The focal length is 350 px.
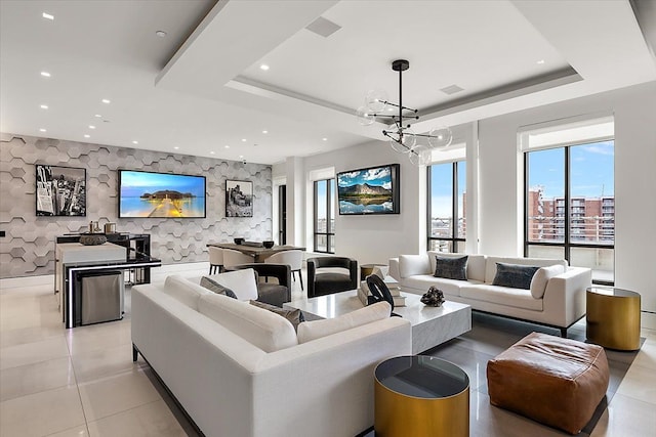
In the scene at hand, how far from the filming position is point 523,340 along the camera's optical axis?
9.57 feet

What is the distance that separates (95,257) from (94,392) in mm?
2451

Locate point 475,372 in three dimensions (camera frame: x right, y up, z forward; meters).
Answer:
(1.29, -1.35, 3.04)

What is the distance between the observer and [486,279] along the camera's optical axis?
499 centimetres

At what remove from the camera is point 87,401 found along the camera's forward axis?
253 cm

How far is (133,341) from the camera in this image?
317 centimetres

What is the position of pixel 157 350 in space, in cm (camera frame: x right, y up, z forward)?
(-125, -97, 254)

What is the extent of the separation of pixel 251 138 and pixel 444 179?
4022 mm

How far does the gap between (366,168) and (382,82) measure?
3.53m

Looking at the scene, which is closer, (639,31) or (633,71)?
(639,31)

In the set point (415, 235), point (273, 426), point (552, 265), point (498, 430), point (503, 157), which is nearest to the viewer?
point (273, 426)

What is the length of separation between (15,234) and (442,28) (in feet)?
27.7

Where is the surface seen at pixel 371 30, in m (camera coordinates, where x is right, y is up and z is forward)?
(0.38, 1.65, 3.04)

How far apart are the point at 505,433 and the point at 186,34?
3.93m

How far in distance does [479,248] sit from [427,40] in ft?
11.9

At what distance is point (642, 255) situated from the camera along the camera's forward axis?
4.18 metres

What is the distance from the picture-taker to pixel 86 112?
546 centimetres

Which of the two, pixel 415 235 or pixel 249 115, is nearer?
pixel 249 115

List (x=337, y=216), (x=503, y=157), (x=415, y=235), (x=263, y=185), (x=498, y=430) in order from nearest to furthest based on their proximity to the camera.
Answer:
(x=498, y=430), (x=503, y=157), (x=415, y=235), (x=337, y=216), (x=263, y=185)

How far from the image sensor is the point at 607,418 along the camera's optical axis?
2.35 meters

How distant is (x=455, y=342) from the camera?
373 centimetres

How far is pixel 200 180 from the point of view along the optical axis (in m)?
9.27

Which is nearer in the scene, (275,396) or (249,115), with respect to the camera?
(275,396)
